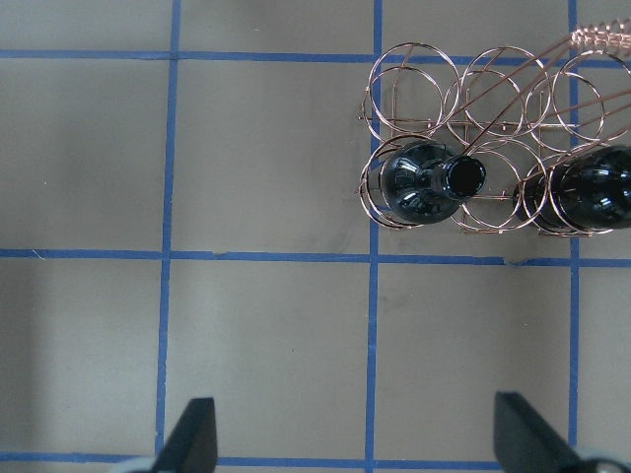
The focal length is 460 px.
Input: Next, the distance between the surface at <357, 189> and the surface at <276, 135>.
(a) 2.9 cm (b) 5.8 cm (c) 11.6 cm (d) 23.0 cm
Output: (c)
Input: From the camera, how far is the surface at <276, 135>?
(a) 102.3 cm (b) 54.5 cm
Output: (b)
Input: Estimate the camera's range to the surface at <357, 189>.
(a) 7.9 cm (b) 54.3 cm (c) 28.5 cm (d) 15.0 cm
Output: (b)
